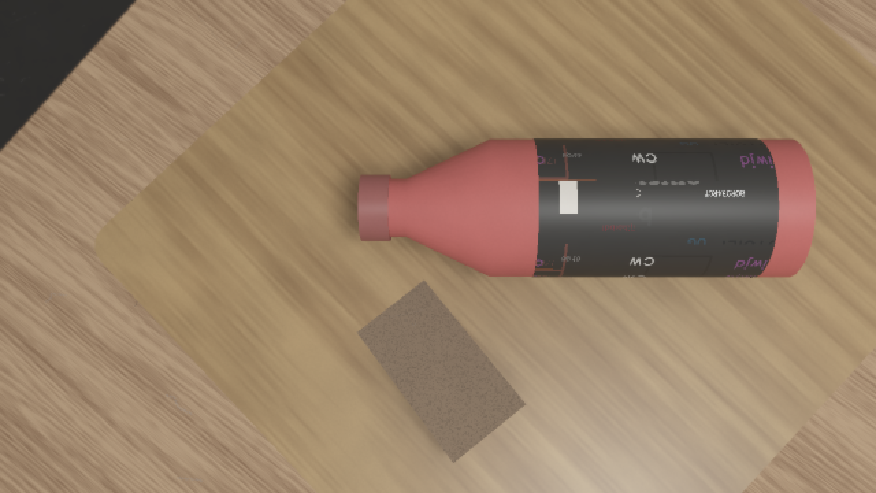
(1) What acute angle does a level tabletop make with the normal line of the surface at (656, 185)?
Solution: approximately 85°
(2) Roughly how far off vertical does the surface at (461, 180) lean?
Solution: approximately 60°
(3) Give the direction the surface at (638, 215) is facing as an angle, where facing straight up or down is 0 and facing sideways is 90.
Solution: approximately 18°
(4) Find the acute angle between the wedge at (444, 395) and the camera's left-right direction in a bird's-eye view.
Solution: approximately 52°
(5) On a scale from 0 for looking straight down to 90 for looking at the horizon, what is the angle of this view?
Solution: approximately 10°
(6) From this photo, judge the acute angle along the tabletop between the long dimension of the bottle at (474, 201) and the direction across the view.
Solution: approximately 0°
